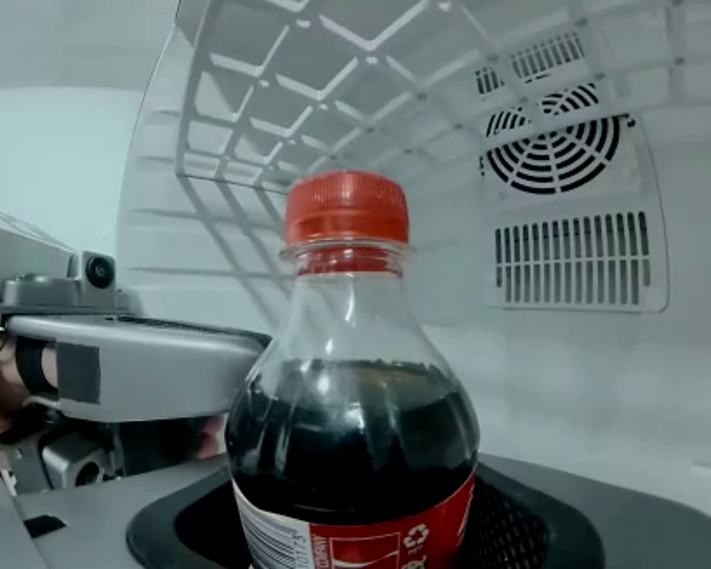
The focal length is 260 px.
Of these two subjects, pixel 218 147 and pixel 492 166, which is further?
pixel 218 147

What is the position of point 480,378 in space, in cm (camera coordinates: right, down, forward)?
(8.6, 6.3, 16.2)

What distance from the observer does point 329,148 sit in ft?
0.51

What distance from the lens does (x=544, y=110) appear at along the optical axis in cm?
12.0

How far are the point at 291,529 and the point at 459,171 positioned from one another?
0.22 metres

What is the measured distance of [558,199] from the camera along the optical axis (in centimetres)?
12.5

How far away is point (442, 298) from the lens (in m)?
0.19

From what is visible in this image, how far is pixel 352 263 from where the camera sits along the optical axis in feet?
0.22

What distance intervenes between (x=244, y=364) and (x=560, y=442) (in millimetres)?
176

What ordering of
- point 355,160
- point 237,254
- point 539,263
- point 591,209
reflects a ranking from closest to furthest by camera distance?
1. point 591,209
2. point 539,263
3. point 355,160
4. point 237,254

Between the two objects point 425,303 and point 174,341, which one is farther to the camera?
point 425,303

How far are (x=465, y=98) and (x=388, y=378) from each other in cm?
21.5

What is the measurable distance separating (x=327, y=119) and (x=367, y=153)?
0.04 meters

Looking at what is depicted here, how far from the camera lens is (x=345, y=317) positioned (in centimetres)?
6.6

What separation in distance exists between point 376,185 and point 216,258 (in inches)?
6.14

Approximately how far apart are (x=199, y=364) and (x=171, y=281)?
11.7 centimetres

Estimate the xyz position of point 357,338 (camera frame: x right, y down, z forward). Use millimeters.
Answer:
(0, 13, 64)

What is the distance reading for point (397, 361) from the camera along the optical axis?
65 mm

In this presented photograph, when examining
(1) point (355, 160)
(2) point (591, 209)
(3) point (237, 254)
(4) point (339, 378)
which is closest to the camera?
(4) point (339, 378)

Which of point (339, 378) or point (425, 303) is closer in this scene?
point (339, 378)

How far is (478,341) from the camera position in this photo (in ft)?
0.54

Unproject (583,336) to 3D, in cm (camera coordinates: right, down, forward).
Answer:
(12.4, 2.5, 11.4)

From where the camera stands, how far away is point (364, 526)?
4.6 centimetres
